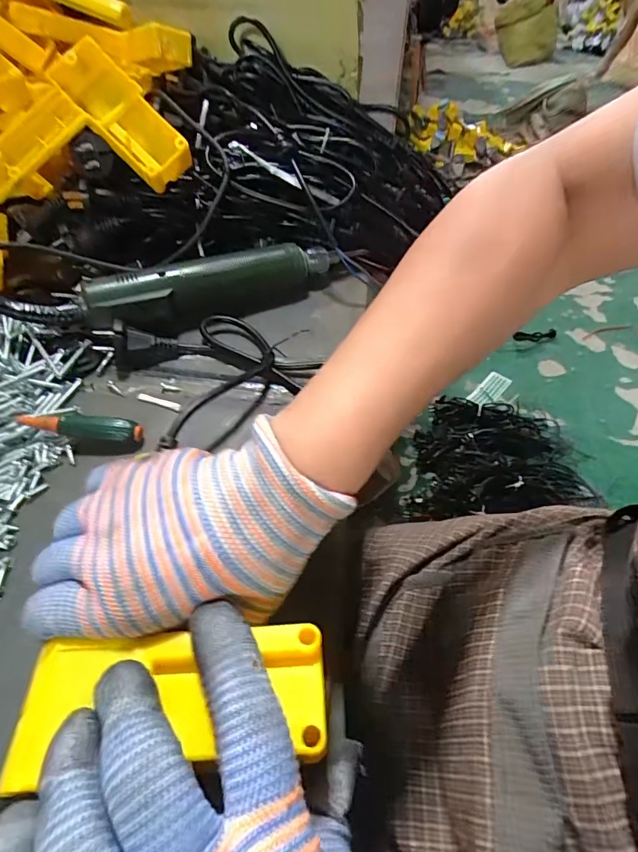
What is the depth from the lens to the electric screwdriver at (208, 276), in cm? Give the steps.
Edge pixels: (81, 307), (338, 261)
Actual span across the line of sight ≈ 21.9 cm
Span in the image = √((338 − 81)² + (307 − 261)²) = 261 px
Focal length ≈ 470 px
Distance from the camera = focal length × actual span ÷ span in the image = 470 × 21.9 ÷ 261 = 39.4 cm
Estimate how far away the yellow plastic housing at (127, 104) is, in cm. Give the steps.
Edge pixels: (61, 54), (181, 175)
Actual span across the line of sight ≈ 13.7 cm
Span in the image = √((181 − 61)² + (175 − 54)²) = 170 px
Distance from the camera = focal length × actual span ÷ span in the image = 470 × 13.7 ÷ 170 = 37.9 cm
